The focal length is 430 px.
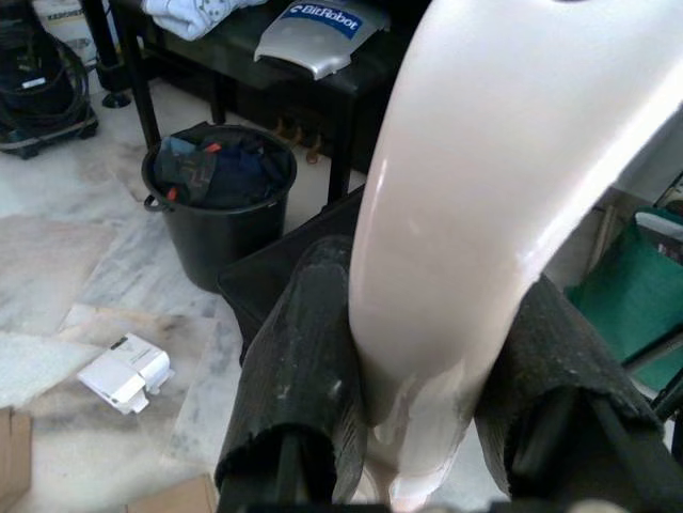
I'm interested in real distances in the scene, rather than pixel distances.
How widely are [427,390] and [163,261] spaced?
3.377ft

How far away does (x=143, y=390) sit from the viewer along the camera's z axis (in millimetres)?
758

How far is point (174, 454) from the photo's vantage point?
28.49 inches

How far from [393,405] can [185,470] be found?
77.6 cm

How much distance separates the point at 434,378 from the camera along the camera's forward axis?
6.1 cm

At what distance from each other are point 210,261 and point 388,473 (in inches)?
32.47

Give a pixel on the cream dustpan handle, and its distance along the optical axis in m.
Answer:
[480, 182], 0.065 m

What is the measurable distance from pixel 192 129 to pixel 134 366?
468 mm

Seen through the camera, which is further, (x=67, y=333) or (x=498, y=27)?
(x=67, y=333)

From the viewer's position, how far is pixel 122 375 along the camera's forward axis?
0.742 m

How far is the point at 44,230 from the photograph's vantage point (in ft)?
3.367

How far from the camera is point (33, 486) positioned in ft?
2.217

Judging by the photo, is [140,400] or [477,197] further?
[140,400]

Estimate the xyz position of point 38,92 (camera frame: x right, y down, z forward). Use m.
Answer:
(-0.786, -0.406, 1.111)

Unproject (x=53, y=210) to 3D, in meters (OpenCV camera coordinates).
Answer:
(-0.724, -0.100, 1.074)

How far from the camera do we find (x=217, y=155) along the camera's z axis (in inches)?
32.26

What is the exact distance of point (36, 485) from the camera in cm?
67.7

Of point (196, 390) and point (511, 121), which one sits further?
point (196, 390)
